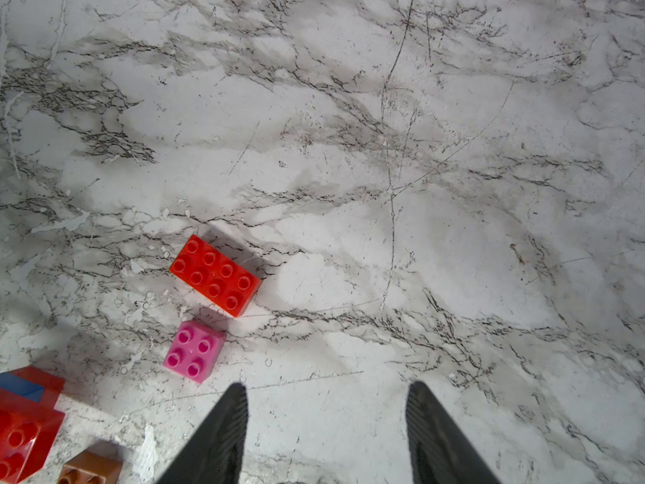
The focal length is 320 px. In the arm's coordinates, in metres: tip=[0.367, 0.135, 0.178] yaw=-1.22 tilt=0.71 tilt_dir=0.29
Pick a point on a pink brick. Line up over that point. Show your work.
Pink brick: pixel (194, 350)
Going straight down, the gripper lands at: (320, 344)
Error right in the image ≈ -0.093 m
Error up in the image ≈ -0.002 m
Image right, in the arm's axes = (cos(yaw), sin(yaw)) = (cos(-1.22), sin(-1.22)) = (0.344, -0.939)
Image up, in the arm's axes = (-sin(yaw), cos(yaw)) = (0.939, 0.344)
Move = error right * image right + error up * image up = -0.093 * (0.344, -0.939) + (-0.002) * (0.939, 0.344) = (-0.034, 0.087) m
New position = tip + move = (0.367, 0.135) + (-0.034, 0.087) = (0.333, 0.222) m
Length of the move = sqrt((-0.034)^2 + 0.087^2) = 0.093 m
Lined up before the move (within 0.02 m)? 0.093 >= 0.02, so no
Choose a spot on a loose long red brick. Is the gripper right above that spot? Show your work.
Loose long red brick: pixel (215, 275)
Going straight down, the gripper lands at: (320, 344)
Error right in the image ≈ -0.082 m
Error up in the image ≈ 0.049 m
Image right, in the arm's axes = (cos(yaw), sin(yaw)) = (cos(-1.22), sin(-1.22)) = (0.344, -0.939)
Image up, in the arm's axes = (-sin(yaw), cos(yaw)) = (0.939, 0.344)
Move = error right * image right + error up * image up = -0.082 * (0.344, -0.939) + 0.049 * (0.939, 0.344) = (0.018, 0.094) m
New position = tip + move = (0.367, 0.135) + (0.018, 0.094) = (0.385, 0.229) m
Length of the move = sqrt(0.018^2 + 0.094^2) = 0.096 m
Lined up (within 0.02 m)? 0.096 >= 0.02, so no
